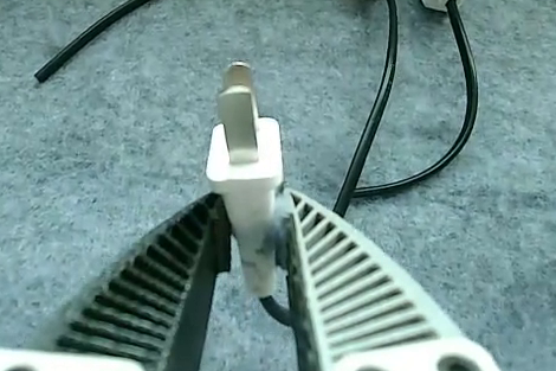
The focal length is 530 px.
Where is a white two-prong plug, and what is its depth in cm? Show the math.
Pixel: (244, 162)
Endpoints: (208, 176), (281, 182)
Span in the image = √((281 − 208)² + (182 − 176)²) = 73 px
Actual span ≈ 1.6 cm
Depth = focal length × actual span / span in the image = 530 × 1.6 / 73 = 11.6 cm
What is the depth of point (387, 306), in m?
0.090
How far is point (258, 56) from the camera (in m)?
0.241
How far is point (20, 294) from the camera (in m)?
0.179
